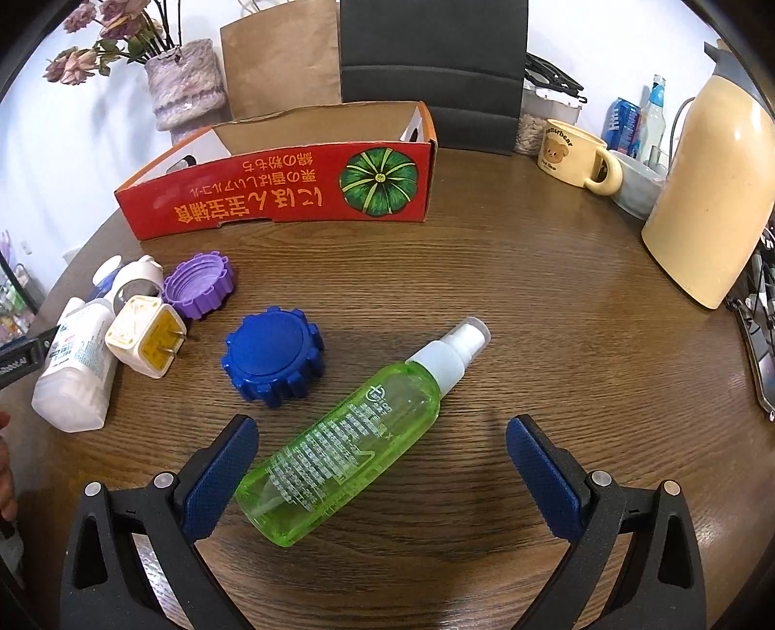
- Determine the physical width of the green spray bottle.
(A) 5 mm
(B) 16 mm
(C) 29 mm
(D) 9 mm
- C
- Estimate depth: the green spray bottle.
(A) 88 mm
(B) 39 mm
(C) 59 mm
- A
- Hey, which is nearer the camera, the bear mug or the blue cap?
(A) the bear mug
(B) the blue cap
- B
